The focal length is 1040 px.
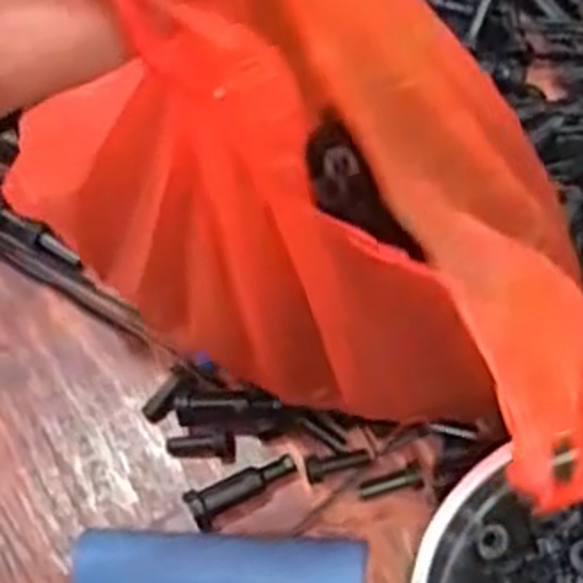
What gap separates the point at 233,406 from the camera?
0.628m

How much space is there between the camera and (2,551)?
0.624 m

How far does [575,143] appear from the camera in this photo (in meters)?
0.669

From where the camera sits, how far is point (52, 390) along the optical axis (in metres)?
0.672

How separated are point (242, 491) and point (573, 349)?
0.258 m

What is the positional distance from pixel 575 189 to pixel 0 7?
426mm

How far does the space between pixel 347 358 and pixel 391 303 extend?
0.057m

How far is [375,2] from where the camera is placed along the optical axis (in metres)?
0.426

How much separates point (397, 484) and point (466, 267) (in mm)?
231

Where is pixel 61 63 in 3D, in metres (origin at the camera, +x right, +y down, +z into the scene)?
(-0.071, -0.071, 0.348)

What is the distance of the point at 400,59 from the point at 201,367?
26.9cm

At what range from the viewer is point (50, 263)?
692mm

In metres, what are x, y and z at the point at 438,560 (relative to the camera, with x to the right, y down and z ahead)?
(0.080, 0.147, 0.553)

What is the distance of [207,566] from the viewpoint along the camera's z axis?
1.929ft

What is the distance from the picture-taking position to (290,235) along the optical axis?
0.465 metres

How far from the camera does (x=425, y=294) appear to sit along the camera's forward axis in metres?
0.485

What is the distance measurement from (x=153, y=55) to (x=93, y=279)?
1.090ft

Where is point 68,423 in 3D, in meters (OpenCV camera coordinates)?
(-0.136, 0.083, 0.656)
